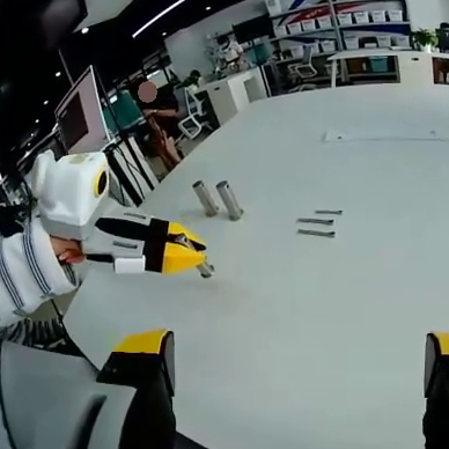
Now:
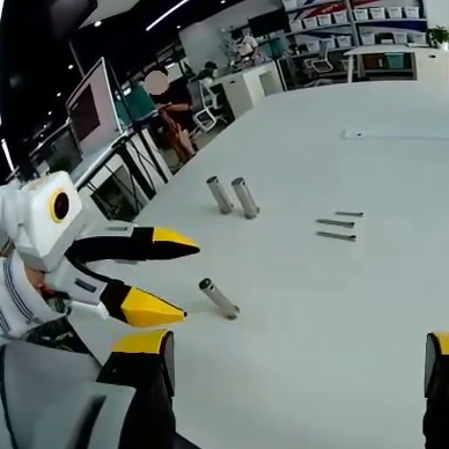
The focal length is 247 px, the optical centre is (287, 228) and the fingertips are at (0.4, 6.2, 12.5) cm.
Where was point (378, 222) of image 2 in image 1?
[359, 221]
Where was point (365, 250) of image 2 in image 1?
[345, 247]
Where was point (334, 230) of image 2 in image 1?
[314, 228]
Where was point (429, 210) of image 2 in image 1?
[408, 206]
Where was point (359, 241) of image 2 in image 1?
[338, 237]
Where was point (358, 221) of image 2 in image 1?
[337, 218]
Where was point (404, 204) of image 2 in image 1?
[383, 202]
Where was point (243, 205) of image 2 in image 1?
[228, 207]
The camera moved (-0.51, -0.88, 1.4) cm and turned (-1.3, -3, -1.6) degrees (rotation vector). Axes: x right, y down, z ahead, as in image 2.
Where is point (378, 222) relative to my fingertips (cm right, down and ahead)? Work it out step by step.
Match in image 1: (359, 221)
Lens distortion: small
Without the rotation = (359, 221) rotated by (1.3, 3, 1.6) degrees = (374, 217)
Shift in y = 217 - 222 = -5 px, too small to triangulate
Depth ≈ 30.2 cm
Right of the camera ≈ 11.7 cm
Down from the camera ≈ -0.8 cm
Offset = (right, down, depth) - fingertips = (11.7, -0.8, 30.2) - (0.4, 6.2, 12.5) = (11.3, -7.0, 17.7) cm
Between the fingers? no
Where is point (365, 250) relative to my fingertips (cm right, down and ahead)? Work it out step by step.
Match in image 1: (345, 247)
Lens distortion: small
Without the rotation = (345, 247) rotated by (1.3, 3, 1.6) degrees = (358, 243)
Shift in x = 358 - 365 = -7 px, too small to triangulate
Depth ≈ 27.7 cm
Right of the camera ≈ 9.0 cm
Down from the camera ≈ 2.5 cm
Offset = (right, down, depth) - fingertips = (9.0, 2.5, 27.7) - (0.4, 6.2, 12.5) = (8.6, -3.7, 15.2) cm
Between the fingers? no
